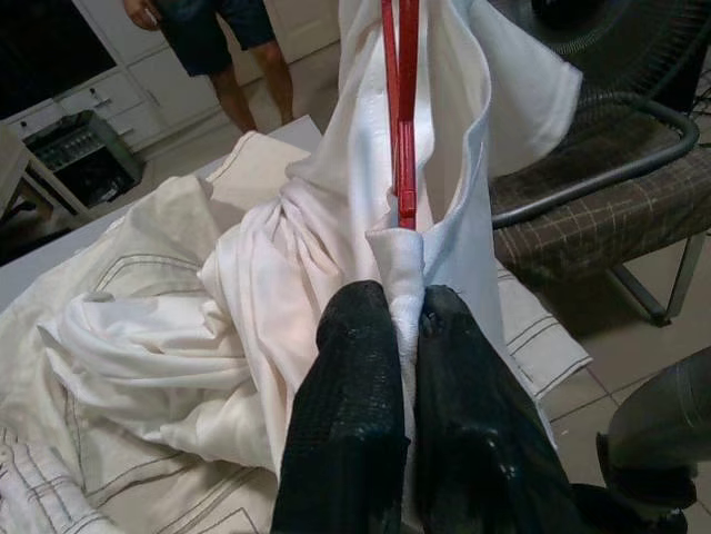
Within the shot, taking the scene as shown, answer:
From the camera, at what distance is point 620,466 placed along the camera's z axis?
545 millimetres

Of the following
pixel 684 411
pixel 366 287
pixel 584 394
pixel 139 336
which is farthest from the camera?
pixel 584 394

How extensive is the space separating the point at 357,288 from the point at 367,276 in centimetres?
1.8

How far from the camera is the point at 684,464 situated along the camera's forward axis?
18.59 inches

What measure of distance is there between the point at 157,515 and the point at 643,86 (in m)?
0.912

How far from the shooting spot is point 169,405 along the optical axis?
10.36 inches

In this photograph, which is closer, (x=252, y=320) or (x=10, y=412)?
(x=252, y=320)

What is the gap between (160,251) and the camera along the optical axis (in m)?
0.355

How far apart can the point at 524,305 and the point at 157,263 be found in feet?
0.901

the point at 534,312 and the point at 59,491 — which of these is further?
the point at 534,312

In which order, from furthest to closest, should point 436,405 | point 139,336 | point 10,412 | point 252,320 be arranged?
point 10,412 > point 139,336 > point 252,320 > point 436,405

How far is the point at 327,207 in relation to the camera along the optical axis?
0.185 metres

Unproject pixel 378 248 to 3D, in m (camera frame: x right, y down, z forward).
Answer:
(0.004, -0.004, 0.089)

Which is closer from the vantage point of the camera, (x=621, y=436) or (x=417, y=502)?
(x=417, y=502)

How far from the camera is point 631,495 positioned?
56.5cm

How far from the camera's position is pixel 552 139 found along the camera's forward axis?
0.292 metres

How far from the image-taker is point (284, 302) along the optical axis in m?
0.184

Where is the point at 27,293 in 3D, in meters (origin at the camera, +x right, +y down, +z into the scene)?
(-0.340, 0.027, 0.456)

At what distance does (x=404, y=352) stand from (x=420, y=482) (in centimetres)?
2.1

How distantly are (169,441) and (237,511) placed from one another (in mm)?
57

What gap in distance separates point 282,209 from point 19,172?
1.283 meters

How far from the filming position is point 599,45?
26.46 inches

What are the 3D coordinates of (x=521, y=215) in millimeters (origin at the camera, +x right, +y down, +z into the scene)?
(282, -89, 767)
